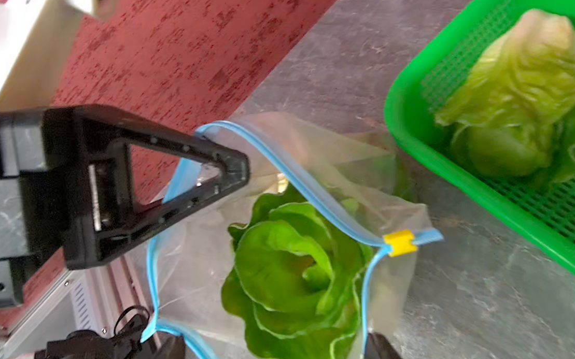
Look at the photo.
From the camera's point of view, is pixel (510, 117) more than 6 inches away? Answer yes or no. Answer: Yes.
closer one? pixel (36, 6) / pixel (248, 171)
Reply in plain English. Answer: Pixel (36, 6) is nearer the lens.
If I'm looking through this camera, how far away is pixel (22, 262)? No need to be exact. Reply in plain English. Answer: I'd say 5 inches.
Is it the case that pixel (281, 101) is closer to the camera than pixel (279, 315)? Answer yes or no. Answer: No.
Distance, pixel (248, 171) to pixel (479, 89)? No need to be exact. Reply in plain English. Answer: About 10 inches apart.
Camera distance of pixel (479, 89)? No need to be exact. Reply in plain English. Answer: That's 13 inches.
